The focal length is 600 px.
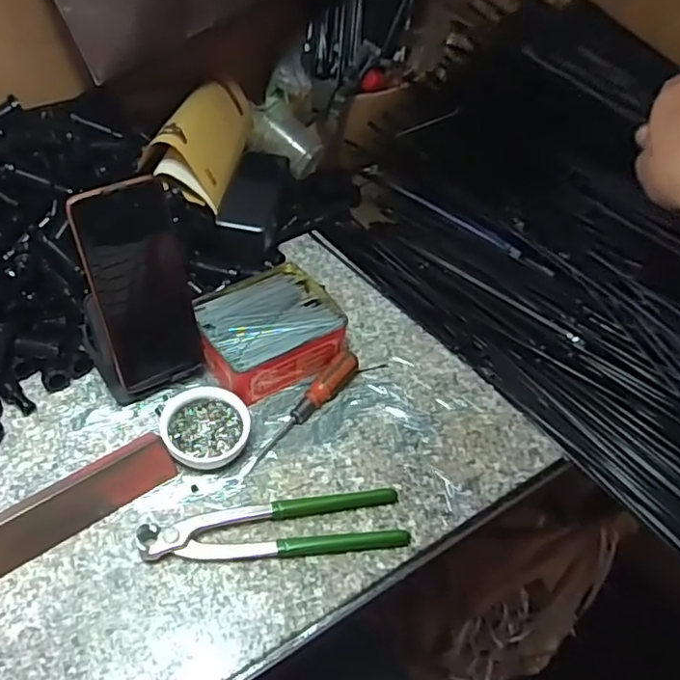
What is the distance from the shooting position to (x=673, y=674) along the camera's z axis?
0.841 meters

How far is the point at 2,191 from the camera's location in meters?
0.560

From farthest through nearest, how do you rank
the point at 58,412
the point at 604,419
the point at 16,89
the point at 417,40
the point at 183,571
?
the point at 417,40, the point at 16,89, the point at 604,419, the point at 58,412, the point at 183,571

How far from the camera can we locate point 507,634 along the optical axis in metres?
0.936

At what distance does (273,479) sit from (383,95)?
0.504 m

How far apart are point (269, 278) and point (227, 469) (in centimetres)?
19.9

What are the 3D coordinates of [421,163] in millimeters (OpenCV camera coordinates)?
(82, -198, 745)

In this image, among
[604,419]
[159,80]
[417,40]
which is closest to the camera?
[604,419]

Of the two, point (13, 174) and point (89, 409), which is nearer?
point (89, 409)

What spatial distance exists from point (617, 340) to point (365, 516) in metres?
0.270

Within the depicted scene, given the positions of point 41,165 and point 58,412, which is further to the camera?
point 41,165

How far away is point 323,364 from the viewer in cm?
55.8

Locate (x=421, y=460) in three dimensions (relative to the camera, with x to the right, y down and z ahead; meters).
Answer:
(0.061, 0.103, 0.517)

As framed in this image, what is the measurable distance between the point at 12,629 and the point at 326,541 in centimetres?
23.5

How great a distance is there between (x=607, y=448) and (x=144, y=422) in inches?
15.51

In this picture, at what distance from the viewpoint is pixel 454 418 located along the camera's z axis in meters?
0.552

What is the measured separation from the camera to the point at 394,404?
55.3 centimetres

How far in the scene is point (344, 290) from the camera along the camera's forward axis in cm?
65.0

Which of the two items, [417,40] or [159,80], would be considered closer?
[159,80]

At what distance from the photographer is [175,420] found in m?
0.493

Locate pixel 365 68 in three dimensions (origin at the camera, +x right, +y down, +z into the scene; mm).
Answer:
(18, -308, 744)

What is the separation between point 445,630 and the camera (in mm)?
935

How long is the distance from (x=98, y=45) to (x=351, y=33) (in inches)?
12.15
